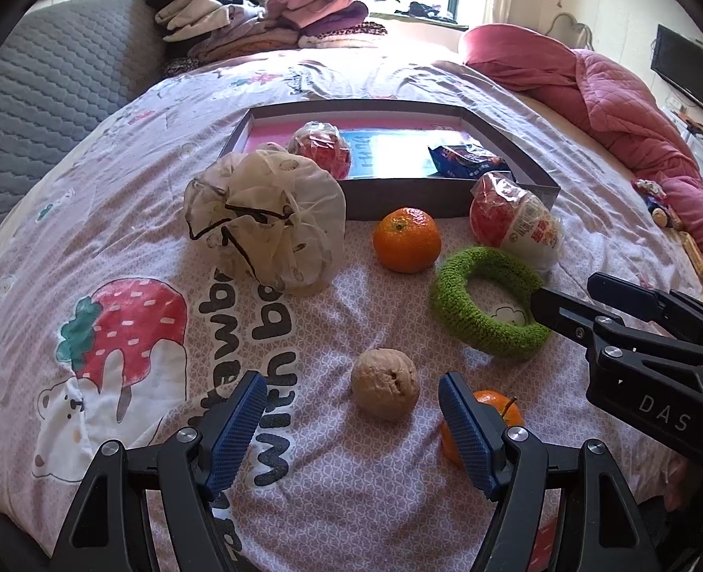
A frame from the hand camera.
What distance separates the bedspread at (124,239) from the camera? 20.1 centimeters.
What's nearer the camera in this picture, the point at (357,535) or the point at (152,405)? The point at (357,535).
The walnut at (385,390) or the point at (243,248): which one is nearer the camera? The walnut at (385,390).
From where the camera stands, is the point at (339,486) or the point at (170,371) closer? The point at (339,486).
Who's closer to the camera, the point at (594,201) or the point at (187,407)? The point at (187,407).
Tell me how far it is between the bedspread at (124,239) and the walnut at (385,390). 24.9 centimeters.
